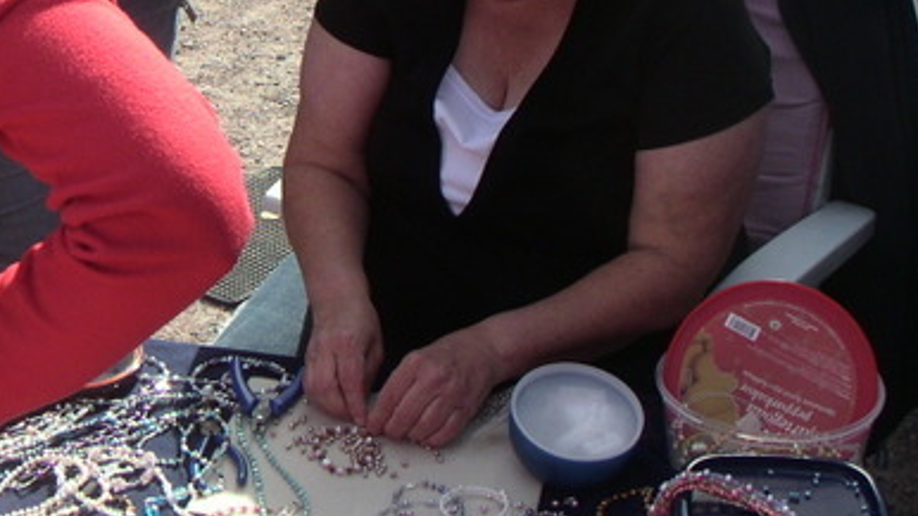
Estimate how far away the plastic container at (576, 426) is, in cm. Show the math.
Endpoints: (508, 426), (645, 426)
Real size ≈ 11.8 cm
Size in the image = 645 − 508 = 137 px
Focal length ≈ 1830 px
Distance from the camera = focal length × real size ÷ size in the image = 1830 × 11.8 ÷ 137 = 157.6 cm
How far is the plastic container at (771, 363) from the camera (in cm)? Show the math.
Endpoints: (657, 384), (884, 386)
Real size ≈ 19.4 cm
Size in the image = √((884 − 657)² + (386 − 384)²) = 227 px
Distance from the camera = focal length × real size ÷ size in the image = 1830 × 19.4 ÷ 227 = 156.4 cm
